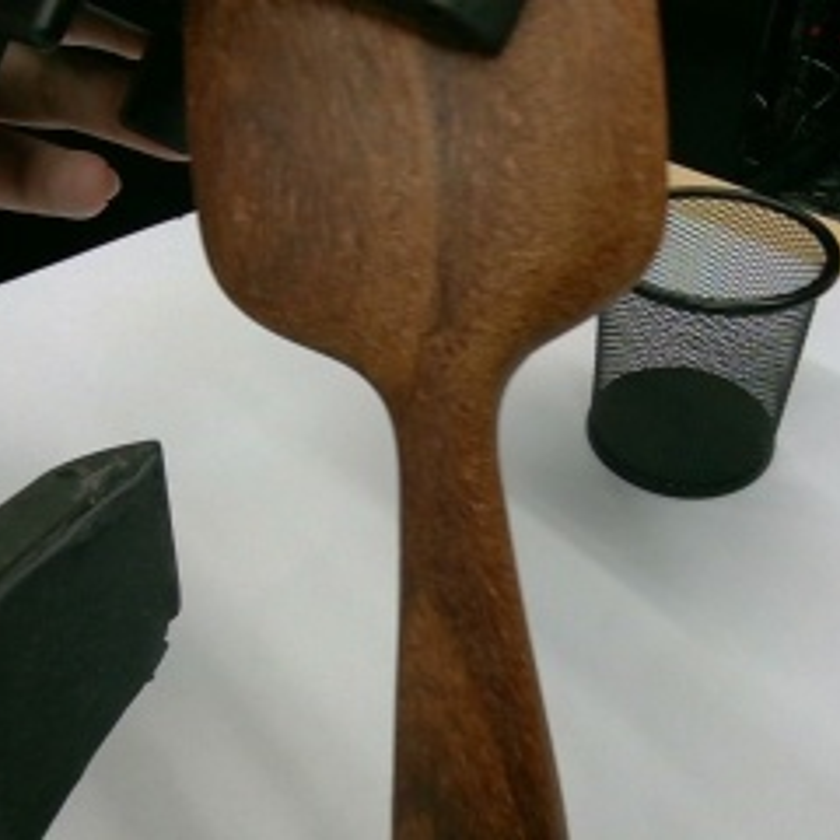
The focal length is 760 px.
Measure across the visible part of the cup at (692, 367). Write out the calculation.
True size ≈ 12.4 cm
Edges: (649, 486), (755, 197)
Size in the image = sqrt((755 - 649)^2 + (486 - 197)^2) = 308 px
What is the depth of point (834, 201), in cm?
184.3
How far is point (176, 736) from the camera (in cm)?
24.8
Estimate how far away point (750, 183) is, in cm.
189.1
